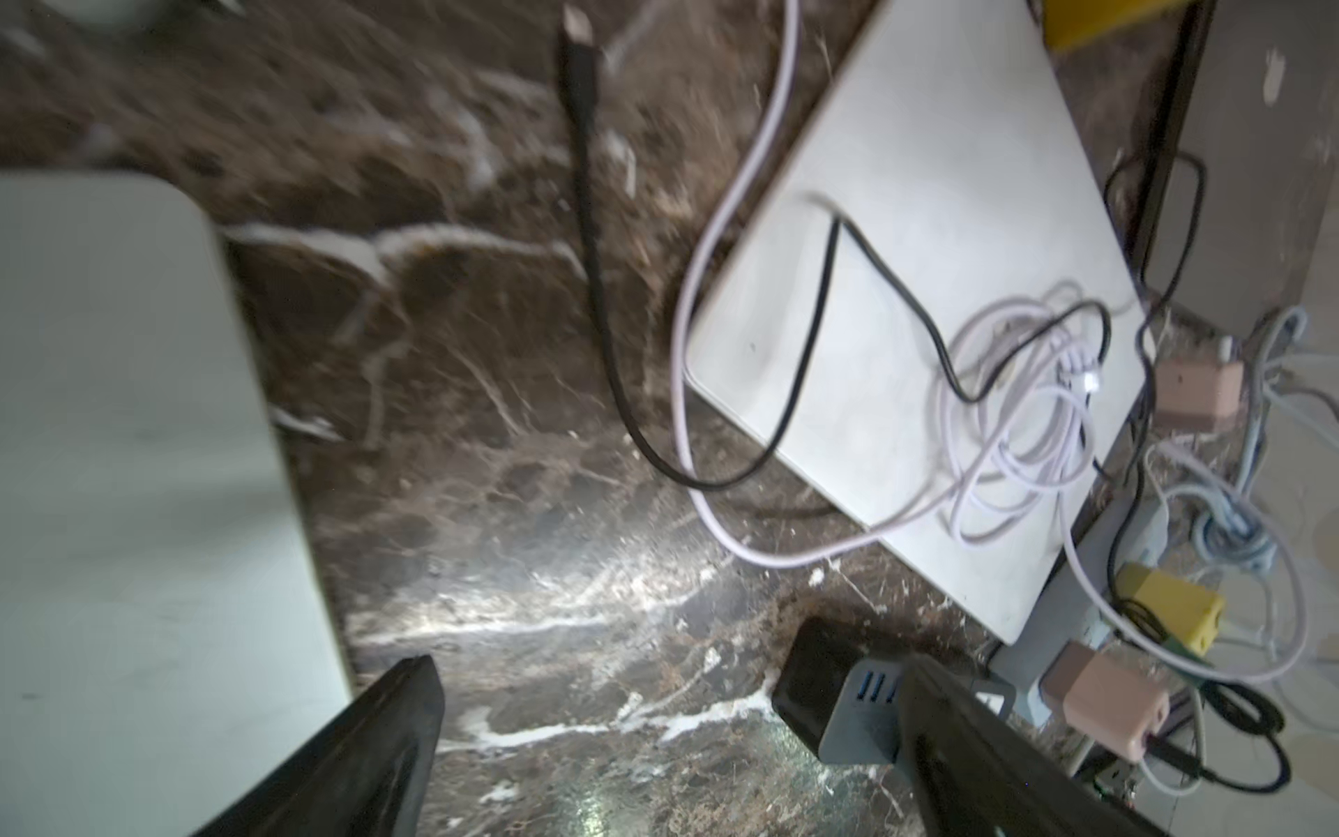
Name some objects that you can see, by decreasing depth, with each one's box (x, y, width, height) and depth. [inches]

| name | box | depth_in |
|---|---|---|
| white cable | [1153, 482, 91, 49] | 15.0 |
| white power strip | [990, 497, 179, 230] | 12.2 |
| yellow object | [1116, 564, 109, 92] | 11.0 |
| white cable | [670, 0, 428, 569] | 10.3 |
| white rectangular board | [688, 0, 455, 642] | 7.7 |
| black USB cable | [559, 6, 553, 486] | 5.4 |

